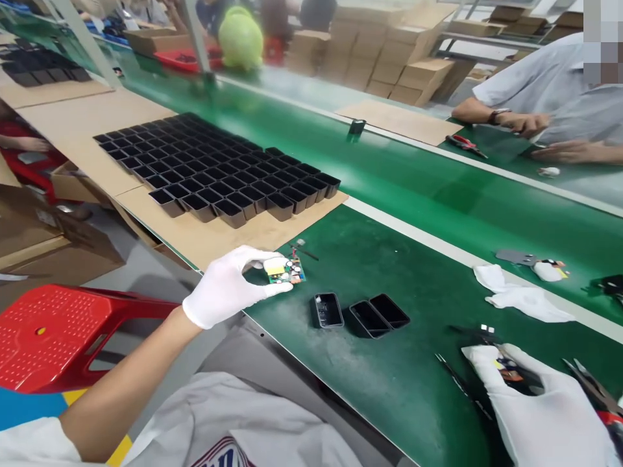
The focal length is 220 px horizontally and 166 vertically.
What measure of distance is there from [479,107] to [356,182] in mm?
678

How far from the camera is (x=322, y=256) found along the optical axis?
40.7cm

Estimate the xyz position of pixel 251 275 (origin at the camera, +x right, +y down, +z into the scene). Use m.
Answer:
(-0.104, 0.097, 0.364)

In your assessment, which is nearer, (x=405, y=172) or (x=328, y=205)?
(x=328, y=205)

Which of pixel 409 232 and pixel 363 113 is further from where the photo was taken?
pixel 363 113

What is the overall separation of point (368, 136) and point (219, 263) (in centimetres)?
73.7

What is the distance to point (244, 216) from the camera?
1.390ft

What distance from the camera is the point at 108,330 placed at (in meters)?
0.54

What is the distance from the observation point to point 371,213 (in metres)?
0.49

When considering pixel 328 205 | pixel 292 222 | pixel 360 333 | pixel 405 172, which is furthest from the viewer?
pixel 405 172

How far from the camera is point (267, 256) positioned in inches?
11.79

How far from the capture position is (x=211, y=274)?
26.7cm

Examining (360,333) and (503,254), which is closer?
(360,333)

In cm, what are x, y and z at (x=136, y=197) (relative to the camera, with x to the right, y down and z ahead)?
(-39.5, -10.8, 44.1)

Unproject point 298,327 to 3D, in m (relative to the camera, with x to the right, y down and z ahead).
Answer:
(-0.022, 0.192, 0.336)

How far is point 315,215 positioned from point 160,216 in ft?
1.07

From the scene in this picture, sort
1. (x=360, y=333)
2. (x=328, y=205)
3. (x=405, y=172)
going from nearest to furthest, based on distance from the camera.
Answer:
(x=360, y=333)
(x=328, y=205)
(x=405, y=172)

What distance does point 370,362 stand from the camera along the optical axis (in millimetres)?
312

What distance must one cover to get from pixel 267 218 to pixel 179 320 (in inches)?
10.80

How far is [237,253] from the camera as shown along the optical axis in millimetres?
288

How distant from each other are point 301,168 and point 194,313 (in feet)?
1.38

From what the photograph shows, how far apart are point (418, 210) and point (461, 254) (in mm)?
186

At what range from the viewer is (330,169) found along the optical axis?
2.169 ft
